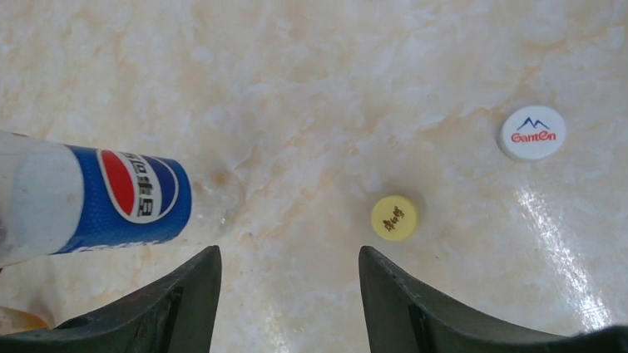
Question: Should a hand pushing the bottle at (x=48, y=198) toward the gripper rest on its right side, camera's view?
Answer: no

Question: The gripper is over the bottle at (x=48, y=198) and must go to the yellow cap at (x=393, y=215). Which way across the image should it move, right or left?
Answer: right

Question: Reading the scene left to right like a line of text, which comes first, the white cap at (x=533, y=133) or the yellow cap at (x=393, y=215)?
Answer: the yellow cap

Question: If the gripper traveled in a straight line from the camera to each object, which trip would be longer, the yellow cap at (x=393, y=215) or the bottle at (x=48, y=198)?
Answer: the yellow cap

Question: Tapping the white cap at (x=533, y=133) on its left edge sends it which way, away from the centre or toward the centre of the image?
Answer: away from the centre

